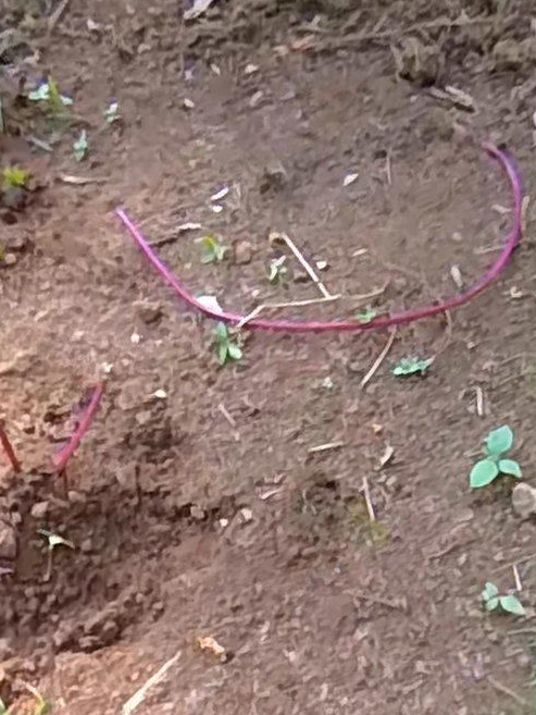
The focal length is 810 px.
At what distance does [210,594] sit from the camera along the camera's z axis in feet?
1.495

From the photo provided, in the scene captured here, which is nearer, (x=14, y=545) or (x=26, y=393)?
(x=14, y=545)

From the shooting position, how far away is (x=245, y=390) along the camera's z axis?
528 mm

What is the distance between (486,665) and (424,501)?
0.331 ft

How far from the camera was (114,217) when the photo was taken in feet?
2.023

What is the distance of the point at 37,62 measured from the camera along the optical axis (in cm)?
71.2

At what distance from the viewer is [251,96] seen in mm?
678

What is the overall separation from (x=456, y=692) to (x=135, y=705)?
17.3 centimetres

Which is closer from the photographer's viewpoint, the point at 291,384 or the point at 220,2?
the point at 291,384

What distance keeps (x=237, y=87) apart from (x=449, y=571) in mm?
426

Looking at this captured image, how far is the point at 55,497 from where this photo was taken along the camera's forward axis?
47.0cm

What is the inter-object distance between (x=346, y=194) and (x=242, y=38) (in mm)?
188

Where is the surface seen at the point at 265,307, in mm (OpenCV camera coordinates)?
(-2, -32, 559)

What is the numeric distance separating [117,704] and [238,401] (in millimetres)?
198

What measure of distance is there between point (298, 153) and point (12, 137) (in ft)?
0.758

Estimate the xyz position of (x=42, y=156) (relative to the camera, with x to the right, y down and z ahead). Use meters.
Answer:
(-0.177, -0.155, 0.662)

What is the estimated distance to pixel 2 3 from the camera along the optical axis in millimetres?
755

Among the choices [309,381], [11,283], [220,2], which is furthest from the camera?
[220,2]

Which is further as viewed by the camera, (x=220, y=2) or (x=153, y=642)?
(x=220, y=2)

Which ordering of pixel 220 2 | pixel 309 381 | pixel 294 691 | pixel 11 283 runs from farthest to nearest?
pixel 220 2
pixel 11 283
pixel 309 381
pixel 294 691

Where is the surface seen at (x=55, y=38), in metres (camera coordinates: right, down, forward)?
(-0.183, -0.272, 0.739)

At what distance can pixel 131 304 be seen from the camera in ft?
1.872

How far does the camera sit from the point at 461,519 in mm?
473
